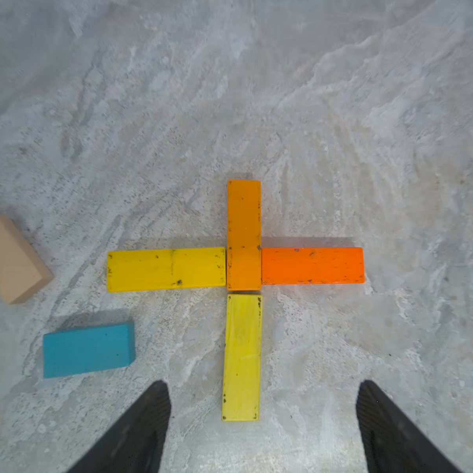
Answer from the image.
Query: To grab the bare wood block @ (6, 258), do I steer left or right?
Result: left
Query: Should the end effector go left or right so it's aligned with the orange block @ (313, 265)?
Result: right
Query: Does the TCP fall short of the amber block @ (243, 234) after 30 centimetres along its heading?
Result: no
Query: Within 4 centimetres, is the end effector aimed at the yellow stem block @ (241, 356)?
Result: no
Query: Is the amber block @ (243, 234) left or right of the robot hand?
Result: left
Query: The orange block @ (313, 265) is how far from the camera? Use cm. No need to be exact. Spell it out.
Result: twenty-two centimetres
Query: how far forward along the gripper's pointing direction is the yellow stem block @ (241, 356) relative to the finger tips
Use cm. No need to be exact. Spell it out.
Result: eight centimetres
